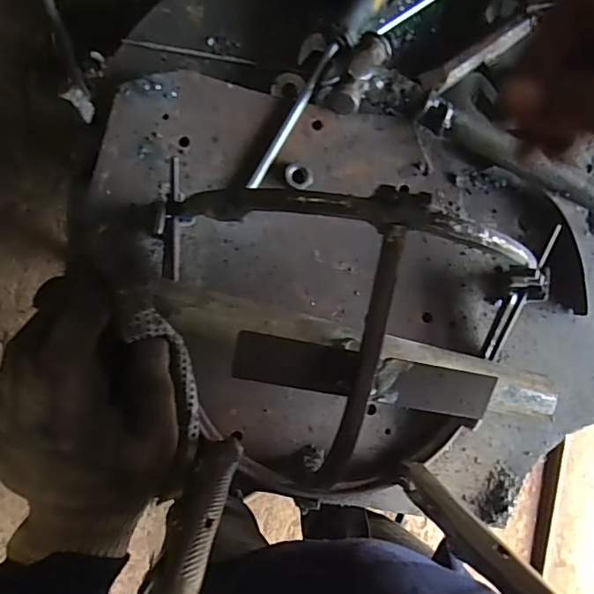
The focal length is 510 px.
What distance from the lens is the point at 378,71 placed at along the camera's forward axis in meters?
0.360

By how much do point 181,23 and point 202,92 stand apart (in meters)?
0.065

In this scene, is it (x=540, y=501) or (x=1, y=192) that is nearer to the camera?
(x=1, y=192)

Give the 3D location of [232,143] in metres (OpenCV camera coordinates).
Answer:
(-0.046, -0.108, 0.361)

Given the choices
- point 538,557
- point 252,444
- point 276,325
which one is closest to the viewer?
point 276,325

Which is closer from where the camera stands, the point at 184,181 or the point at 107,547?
the point at 107,547

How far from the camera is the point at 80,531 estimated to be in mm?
276

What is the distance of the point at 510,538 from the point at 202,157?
1321mm

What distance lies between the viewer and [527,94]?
0.204m

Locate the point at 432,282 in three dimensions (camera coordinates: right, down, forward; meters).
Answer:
(0.100, -0.011, 0.379)

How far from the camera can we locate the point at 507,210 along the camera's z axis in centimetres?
38.8

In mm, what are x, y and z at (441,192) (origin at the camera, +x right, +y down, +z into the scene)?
(108, -78, 382)

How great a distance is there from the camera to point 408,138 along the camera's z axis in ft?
1.247

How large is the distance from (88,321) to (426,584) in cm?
24.9

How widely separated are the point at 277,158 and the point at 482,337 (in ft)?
0.655

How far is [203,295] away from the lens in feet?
1.027

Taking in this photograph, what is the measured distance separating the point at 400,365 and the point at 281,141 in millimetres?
183

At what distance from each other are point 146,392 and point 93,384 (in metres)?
0.033

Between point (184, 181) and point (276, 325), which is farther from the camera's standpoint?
point (184, 181)

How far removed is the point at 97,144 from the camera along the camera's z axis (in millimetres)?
351

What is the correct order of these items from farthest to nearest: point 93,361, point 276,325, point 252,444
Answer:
point 252,444 → point 276,325 → point 93,361

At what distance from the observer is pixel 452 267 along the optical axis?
0.381 m

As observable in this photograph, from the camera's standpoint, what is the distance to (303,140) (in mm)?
368
